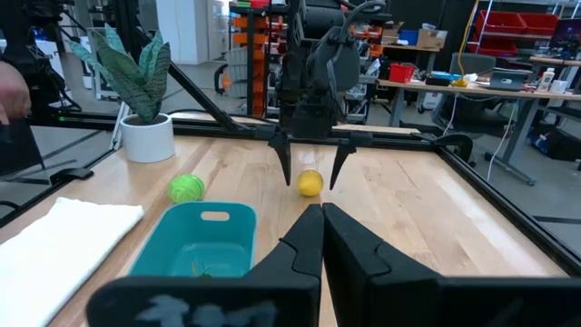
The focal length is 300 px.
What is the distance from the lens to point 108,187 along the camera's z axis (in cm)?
49.0

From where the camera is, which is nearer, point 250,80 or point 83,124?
point 83,124

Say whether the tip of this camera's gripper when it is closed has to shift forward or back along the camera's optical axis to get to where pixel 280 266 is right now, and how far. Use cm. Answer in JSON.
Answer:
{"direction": "back", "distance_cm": 4.9}

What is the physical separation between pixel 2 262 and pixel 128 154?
11.68 inches

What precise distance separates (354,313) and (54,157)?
9.967 feet

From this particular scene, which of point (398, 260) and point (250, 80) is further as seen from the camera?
point (250, 80)

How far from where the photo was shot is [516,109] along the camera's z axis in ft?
9.21

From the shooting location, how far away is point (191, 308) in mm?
35

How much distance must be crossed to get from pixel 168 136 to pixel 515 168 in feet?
10.56

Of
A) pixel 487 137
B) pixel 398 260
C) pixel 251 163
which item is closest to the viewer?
pixel 398 260

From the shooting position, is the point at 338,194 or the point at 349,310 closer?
the point at 349,310

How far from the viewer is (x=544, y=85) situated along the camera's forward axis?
2459 millimetres

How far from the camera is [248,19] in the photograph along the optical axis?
255.3 centimetres

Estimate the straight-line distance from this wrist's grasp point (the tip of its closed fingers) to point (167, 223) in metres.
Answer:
0.29

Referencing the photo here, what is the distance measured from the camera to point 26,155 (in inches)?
85.46

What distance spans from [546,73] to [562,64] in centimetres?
57.3

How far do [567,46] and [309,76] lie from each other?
14.537ft

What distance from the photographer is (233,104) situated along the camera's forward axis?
3426 millimetres

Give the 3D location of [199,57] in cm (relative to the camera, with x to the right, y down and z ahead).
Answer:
(-162.5, -188.0, 512.6)

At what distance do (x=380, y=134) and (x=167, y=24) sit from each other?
5.19 m

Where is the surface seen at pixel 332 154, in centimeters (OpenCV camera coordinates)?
(9.2, -2.4, 67.6)

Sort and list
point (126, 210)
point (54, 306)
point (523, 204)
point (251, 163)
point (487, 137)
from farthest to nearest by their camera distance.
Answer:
point (487, 137)
point (523, 204)
point (251, 163)
point (126, 210)
point (54, 306)

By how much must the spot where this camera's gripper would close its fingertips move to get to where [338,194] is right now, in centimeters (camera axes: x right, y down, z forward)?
(6.9, 3.3, 40.4)

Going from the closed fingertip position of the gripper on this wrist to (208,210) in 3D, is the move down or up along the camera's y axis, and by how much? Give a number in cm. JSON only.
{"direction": "down", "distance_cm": 3.7}

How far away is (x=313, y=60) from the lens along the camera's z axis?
14.86 inches

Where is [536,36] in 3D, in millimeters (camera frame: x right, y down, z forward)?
(3013, -1589, 3611)

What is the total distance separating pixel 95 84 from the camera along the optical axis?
3.33 meters
